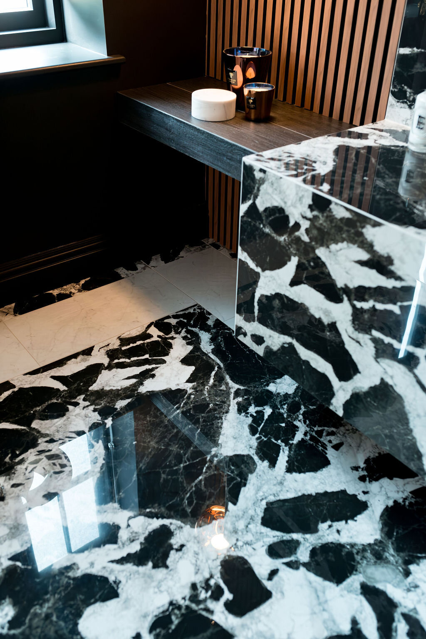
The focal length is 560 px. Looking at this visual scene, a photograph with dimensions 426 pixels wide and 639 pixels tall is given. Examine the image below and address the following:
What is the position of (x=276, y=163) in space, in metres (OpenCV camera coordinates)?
(0.17, -0.42, 1.52)

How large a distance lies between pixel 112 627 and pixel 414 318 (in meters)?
0.96

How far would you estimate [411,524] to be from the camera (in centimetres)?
147

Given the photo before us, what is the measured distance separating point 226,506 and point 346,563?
0.34 meters

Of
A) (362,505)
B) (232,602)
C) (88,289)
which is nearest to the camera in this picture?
(232,602)

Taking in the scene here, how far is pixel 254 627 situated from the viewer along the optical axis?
1.24 m

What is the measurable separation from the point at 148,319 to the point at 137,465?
2.40ft

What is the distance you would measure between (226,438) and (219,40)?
1613mm

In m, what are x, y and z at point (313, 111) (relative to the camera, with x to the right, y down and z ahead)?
(0.36, -0.74, 1.99)

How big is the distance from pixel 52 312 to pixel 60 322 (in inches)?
3.4

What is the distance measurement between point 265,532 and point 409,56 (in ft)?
4.63

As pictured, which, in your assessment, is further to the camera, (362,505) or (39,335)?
(39,335)

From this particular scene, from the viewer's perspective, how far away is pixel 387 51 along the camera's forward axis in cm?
170

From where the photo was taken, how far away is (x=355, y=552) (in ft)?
4.59

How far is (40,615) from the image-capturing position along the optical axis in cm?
126

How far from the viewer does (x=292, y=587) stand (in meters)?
1.32

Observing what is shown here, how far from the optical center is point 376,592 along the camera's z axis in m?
1.31

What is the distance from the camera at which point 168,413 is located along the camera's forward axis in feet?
5.90

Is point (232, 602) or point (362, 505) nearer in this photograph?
point (232, 602)

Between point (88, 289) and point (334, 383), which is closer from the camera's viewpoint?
point (334, 383)

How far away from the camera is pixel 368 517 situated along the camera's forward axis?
1489mm

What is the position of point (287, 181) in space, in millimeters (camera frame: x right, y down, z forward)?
(189, -351, 1421)

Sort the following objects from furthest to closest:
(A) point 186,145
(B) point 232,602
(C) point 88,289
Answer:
(C) point 88,289 → (A) point 186,145 → (B) point 232,602
